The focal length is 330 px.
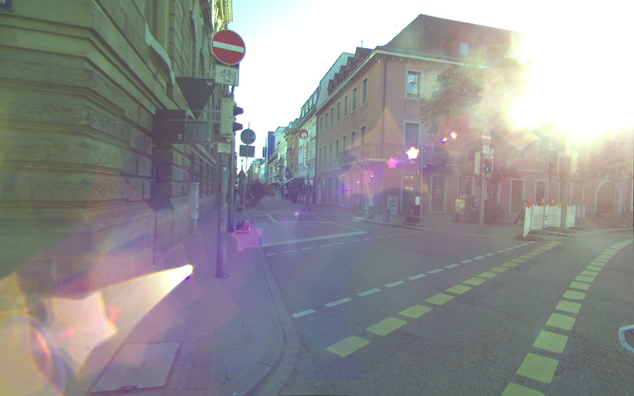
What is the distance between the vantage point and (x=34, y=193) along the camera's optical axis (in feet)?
10.9

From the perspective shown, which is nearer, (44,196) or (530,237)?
(44,196)

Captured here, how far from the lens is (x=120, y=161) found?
462cm

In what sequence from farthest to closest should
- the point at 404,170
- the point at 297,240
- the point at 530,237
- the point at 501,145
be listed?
1. the point at 404,170
2. the point at 501,145
3. the point at 530,237
4. the point at 297,240

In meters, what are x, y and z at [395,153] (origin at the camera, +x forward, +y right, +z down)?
(23.70, 5.58, -3.28)

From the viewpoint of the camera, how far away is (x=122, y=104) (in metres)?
4.63

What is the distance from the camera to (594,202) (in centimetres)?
2877

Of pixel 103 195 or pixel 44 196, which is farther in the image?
pixel 103 195

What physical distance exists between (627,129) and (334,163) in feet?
86.8

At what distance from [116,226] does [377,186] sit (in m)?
20.3

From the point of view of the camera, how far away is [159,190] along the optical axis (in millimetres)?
7529

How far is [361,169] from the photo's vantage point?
25562 millimetres

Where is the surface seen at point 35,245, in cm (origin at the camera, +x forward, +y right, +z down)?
(328, -287, 43)

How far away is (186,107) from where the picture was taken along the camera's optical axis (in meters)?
5.88

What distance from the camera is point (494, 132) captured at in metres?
14.5

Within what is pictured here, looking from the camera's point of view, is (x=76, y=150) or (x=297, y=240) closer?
(x=76, y=150)

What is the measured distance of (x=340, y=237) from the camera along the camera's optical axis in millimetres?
11193

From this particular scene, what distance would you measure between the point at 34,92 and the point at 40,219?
4.14ft

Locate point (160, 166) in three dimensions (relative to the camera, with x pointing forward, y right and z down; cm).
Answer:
(787, -384, -79)

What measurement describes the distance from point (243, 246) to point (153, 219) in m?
2.92

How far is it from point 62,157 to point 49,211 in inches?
22.0

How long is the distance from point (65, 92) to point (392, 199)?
21.5 meters

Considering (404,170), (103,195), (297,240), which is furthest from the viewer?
(404,170)
